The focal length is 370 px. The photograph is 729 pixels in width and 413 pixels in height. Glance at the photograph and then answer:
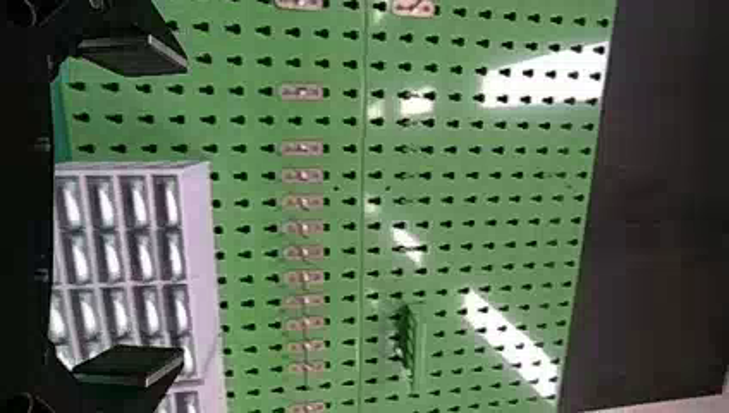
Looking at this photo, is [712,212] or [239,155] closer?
[239,155]

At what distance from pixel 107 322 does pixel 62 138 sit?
1.015 feet

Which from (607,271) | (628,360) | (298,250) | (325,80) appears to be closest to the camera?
(325,80)

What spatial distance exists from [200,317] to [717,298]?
51.42 inches

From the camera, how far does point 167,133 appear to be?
63.4 centimetres

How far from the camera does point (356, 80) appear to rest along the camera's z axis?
66.7 centimetres

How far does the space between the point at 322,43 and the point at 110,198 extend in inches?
16.22

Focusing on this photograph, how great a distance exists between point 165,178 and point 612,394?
1.245 meters

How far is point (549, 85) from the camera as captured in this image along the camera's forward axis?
28.69 inches

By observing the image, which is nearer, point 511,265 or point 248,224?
point 248,224

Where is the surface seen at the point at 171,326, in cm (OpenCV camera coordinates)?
(-28.8, 17.5, 55.3)

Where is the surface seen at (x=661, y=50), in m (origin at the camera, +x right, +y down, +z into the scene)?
(0.662, -0.352, 0.818)

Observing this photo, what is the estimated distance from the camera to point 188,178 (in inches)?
21.22

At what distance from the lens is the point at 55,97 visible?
0.581 metres

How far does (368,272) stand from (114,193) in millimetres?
457

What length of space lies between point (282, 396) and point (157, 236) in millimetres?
454

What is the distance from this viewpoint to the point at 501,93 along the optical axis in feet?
2.350

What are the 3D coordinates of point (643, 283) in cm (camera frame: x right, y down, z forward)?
(73.3, 19.3, 96.1)

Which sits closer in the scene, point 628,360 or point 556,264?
point 556,264

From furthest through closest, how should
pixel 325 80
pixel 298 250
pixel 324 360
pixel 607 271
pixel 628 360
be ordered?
pixel 628 360
pixel 607 271
pixel 324 360
pixel 298 250
pixel 325 80

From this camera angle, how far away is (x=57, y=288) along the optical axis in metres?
0.513

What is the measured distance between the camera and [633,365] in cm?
102.2

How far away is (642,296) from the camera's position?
0.971 m
